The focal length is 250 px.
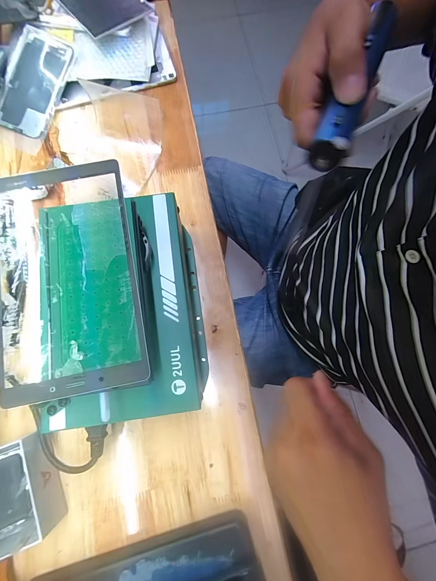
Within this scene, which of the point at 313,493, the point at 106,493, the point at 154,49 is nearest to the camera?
the point at 313,493

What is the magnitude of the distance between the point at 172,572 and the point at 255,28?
1896 millimetres

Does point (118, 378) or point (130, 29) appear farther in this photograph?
point (130, 29)

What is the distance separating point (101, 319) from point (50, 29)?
19.95 inches

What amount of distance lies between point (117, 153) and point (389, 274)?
1.297 feet

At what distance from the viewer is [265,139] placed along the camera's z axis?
1170mm

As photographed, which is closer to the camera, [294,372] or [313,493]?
[313,493]

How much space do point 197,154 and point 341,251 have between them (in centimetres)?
25.9

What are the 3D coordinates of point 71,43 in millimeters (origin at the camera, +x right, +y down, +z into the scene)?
(-229, -386, 390)

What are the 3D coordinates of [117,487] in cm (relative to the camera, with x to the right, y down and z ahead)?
(-12.2, 23.8, 30.4)

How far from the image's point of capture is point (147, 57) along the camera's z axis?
0.402m

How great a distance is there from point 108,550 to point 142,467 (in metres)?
0.089

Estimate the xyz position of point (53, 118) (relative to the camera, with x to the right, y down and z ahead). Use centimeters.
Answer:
(-26.1, -27.1, 39.3)

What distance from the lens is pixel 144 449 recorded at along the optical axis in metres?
0.314

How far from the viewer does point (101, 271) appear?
219 millimetres

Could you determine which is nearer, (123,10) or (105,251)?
(105,251)

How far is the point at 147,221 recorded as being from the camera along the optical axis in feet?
0.903

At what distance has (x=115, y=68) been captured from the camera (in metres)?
0.395

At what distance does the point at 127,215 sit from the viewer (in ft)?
0.761

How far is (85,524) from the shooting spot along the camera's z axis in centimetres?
29.2

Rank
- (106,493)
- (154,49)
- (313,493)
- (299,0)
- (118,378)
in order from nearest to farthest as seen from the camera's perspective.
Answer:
1. (313,493)
2. (118,378)
3. (106,493)
4. (154,49)
5. (299,0)

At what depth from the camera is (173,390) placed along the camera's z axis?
24.1 cm

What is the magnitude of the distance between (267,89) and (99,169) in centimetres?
168.2
